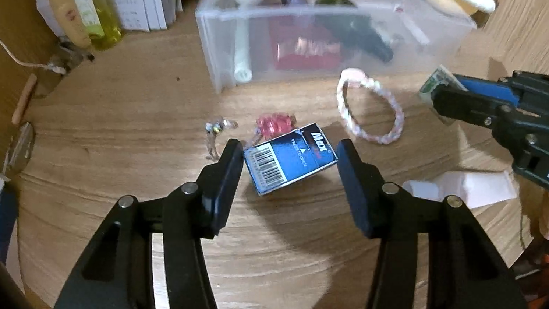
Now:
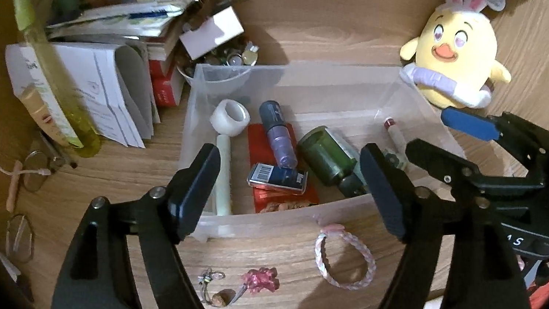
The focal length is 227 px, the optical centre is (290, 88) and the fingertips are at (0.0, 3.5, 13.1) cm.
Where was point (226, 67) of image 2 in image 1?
out of view
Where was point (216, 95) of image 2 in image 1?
out of view
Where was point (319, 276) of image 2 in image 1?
[342, 124]
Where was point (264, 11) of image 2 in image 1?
out of view
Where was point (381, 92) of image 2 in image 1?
out of view
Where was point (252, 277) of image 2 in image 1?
[268, 123]
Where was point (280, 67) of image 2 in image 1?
out of view
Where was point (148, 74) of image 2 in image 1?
out of view
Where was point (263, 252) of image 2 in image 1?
[281, 99]
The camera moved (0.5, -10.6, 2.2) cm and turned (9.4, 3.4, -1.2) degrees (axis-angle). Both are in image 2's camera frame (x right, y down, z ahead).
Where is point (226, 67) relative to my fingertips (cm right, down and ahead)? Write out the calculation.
Match in image 1: out of view, so can't triangulate
Estimated depth: about 23.3 cm
Right of the camera: about -6.8 cm
Down from the camera: about -2.1 cm
Offset = (right, down, depth) - fingertips = (-6.8, -2.1, 23.3) - (0.0, 3.5, 13.1) = (-6.8, -5.6, 10.2) cm
Between the fingers? no
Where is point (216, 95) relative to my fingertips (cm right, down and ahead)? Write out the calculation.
Match in image 1: out of view, so can't triangulate
Estimated depth: about 25.3 cm
Right of the camera: about -8.6 cm
Down from the camera: about 0.8 cm
Offset = (right, down, depth) - fingertips = (-8.6, 0.8, 25.3) - (0.0, 3.5, 13.1) = (-8.6, -2.7, 12.2) cm
Between the fingers? no
